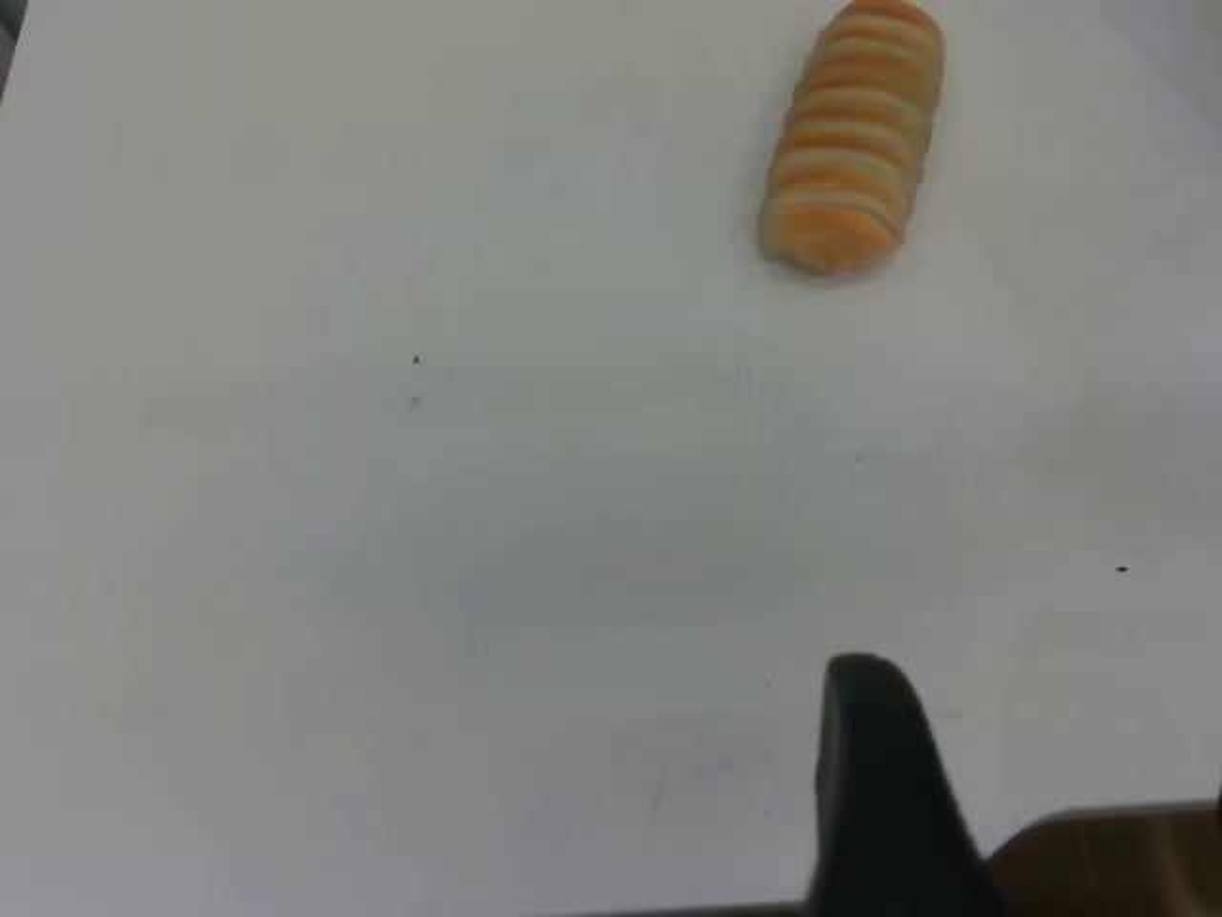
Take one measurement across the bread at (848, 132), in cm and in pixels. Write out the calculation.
Real size ≈ 6.3 cm
Edges: (788, 115), (925, 155)
Size in pixels = √((925 - 788)² + (155 - 115)²) = 143 px
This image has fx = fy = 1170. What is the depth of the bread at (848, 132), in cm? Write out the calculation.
Depth = focal length × real size / size in pixels = 1170 × 6.3 / 143 = 51.5 cm
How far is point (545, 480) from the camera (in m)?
0.479
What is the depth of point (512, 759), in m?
0.427
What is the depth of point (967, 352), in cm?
50.0
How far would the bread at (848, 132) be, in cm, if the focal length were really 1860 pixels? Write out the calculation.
Depth = focal length × real size / size in pixels = 1860 × 6.3 / 143 = 81.9 cm
